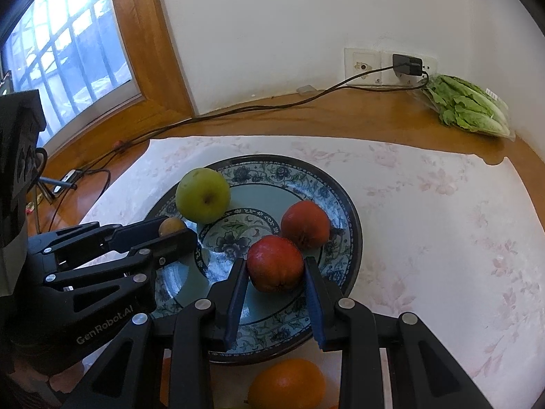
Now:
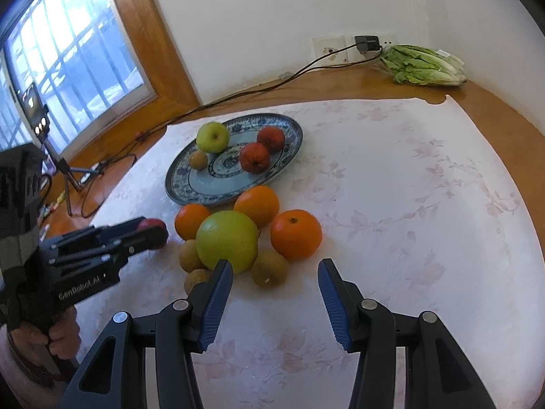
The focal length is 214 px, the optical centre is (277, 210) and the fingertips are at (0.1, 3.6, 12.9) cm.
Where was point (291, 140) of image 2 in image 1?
[339, 232]
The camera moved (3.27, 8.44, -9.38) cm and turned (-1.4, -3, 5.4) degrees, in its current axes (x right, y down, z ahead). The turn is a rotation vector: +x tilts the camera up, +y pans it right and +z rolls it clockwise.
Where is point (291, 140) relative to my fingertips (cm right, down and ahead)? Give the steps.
Match in image 1: (339, 232)
Lens distortion: small
Corrected for the turn = (339, 232) rotated by (1.4, 3, -5.4) degrees = (353, 221)
Disparity in y = 221 - 140 = 81 px
Pixels from centre = 221 - 210 = 11 px
Depth = (focal length * move down - pixels from centre * move ahead) / disparity = (214 * 8.44 - 11 * (-9.38)) / 81 = (1806.16 - (-103.18)) / 81 = 1909.34 / 81 = 23.6 cm
Right of the camera ~ 1.6 cm
Down from the camera ~ -8.1 cm
From the fingertips = (right, down, depth) - fingertips = (1.6, -8.1, 23.6) - (0.1, 3.6, 12.9) = (1.5, -11.7, 10.7) cm
Between the fingers? no
